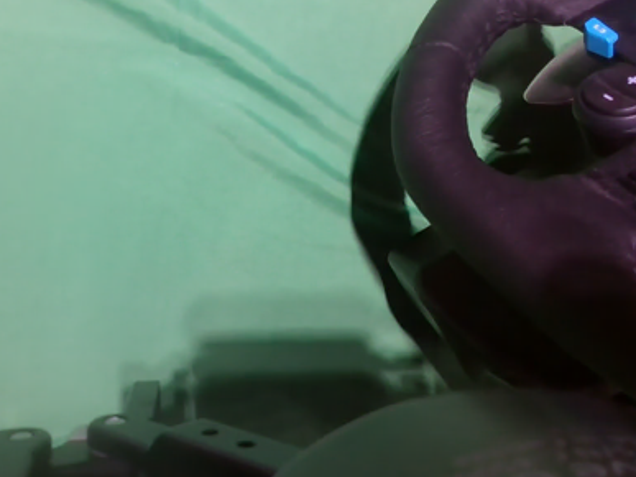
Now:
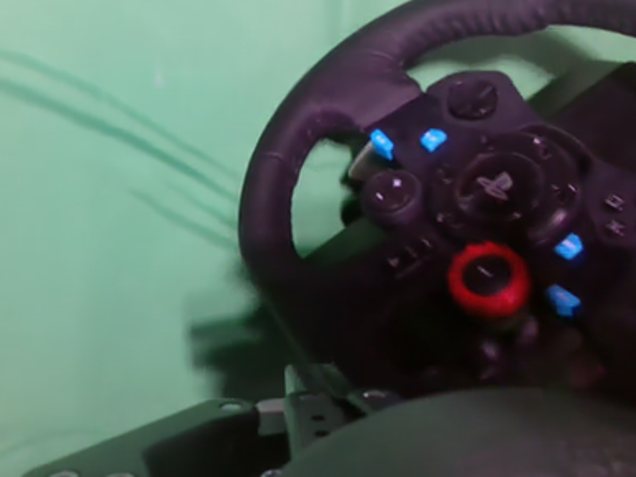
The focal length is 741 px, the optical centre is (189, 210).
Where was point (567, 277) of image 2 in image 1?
out of view
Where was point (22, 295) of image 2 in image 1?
[63, 250]
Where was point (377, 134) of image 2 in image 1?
[593, 23]
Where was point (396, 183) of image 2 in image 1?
[632, 80]
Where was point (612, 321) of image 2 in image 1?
out of view
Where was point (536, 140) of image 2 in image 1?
out of view
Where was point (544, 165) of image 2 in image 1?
out of view
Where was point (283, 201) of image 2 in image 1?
[459, 106]
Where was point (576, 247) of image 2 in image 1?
out of view
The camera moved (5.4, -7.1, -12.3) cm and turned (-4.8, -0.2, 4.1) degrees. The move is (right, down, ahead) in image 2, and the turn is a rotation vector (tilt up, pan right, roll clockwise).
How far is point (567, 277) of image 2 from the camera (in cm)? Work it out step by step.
In image 1: out of view, so can't triangulate
Depth ≈ 33.5 cm
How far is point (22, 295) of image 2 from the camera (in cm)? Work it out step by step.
In image 1: (63, 250)
Lens distortion: small
Without the rotation = (63, 250) rotated by (4.8, 0.2, -4.1) degrees = (67, 197)
Shift in y = 197 - 295 = -98 px
Pixels from centre = 197 - 210 = -13 px
Depth = (focal length × move down - pixels from centre × move ahead) / shift = (741 × (-7.1) - (-13) × (-12.3)) / (-98) = (-5261.1 - 159.9) / (-98) = -5421 / (-98) = 55.3 cm
